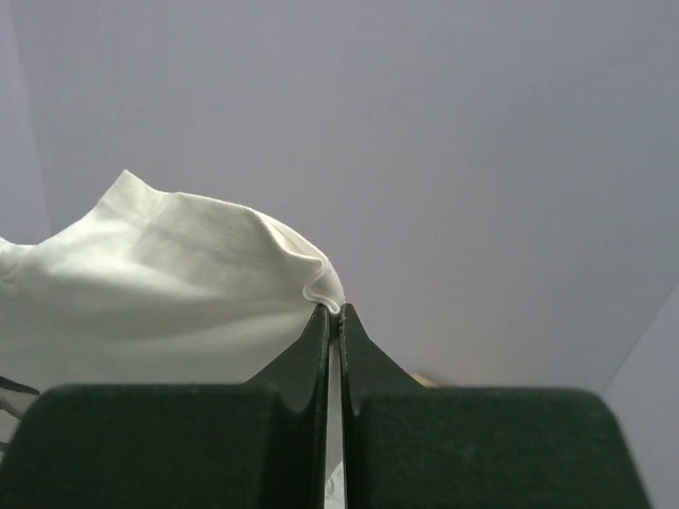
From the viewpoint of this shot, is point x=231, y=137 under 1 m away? Yes.
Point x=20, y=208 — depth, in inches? About 34.9 in.
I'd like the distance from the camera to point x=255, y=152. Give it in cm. About 74.8 cm.
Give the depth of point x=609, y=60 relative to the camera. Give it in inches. About 20.6 in.
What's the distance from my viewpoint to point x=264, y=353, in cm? About 16.5 cm.
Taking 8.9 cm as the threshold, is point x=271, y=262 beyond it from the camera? Yes.
